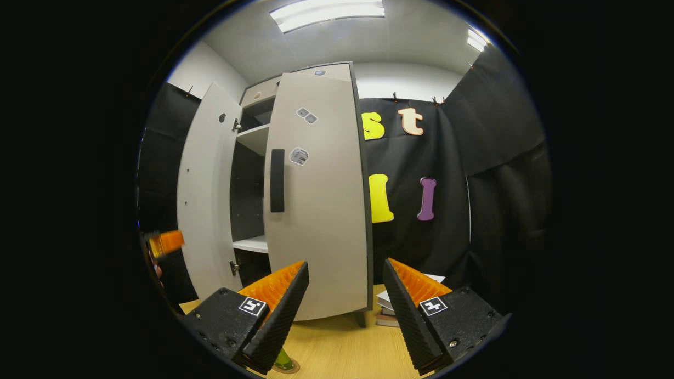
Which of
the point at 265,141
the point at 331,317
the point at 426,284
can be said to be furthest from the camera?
the point at 265,141

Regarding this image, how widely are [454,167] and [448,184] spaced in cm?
15.6

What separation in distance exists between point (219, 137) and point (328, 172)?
0.46 metres

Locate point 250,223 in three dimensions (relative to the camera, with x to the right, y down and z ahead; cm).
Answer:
(-39.4, 17.1, 70.4)

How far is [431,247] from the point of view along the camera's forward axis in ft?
3.03

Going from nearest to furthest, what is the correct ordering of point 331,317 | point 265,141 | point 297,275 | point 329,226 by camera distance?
point 297,275 < point 329,226 < point 331,317 < point 265,141

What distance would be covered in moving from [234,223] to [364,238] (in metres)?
0.51

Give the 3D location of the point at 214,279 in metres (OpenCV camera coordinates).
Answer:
(-0.420, 0.335, 0.393)

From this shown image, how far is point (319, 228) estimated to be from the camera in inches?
14.21

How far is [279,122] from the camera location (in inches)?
14.26

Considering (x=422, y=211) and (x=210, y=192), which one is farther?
(x=422, y=211)

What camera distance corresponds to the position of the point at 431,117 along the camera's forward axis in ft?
3.38

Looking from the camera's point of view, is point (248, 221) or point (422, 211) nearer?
point (248, 221)

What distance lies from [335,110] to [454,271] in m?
1.29

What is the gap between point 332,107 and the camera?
0.42 metres

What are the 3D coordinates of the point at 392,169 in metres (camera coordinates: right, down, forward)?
(0.321, -0.131, 0.955)

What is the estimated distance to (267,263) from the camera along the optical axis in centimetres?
76.5

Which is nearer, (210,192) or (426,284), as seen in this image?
(426,284)

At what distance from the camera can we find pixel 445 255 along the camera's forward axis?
0.90 m

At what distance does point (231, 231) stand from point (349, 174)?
51.3 cm

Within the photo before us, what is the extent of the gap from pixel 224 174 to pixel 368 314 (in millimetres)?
788

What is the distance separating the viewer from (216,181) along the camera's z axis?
0.50 m

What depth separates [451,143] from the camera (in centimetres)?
100.2
